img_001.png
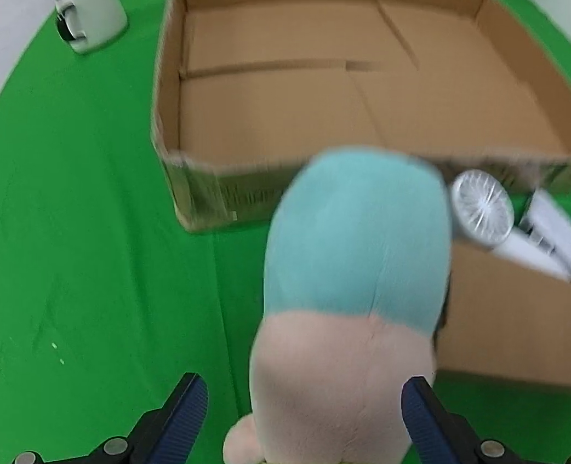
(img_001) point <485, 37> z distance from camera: 37.1 centimetres
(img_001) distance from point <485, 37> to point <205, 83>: 39.5 centimetres
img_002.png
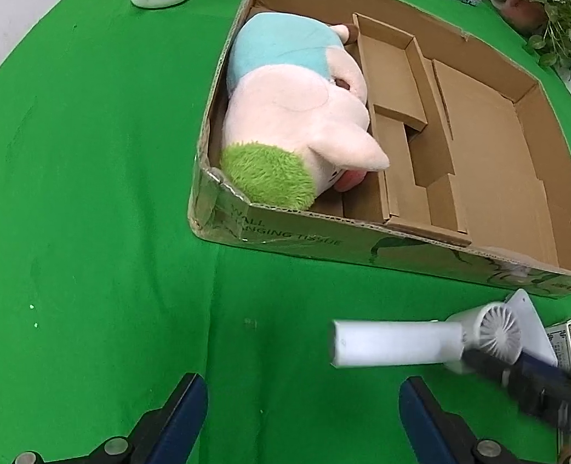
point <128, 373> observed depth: 19.0 centimetres
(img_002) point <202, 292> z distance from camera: 23.1 centimetres
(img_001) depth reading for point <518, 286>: 17.8 centimetres
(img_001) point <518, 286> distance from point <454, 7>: 43.1 centimetres
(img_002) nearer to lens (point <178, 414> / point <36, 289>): Point <178, 414>
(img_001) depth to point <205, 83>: 31.9 centimetres
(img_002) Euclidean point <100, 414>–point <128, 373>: 3.5 centimetres
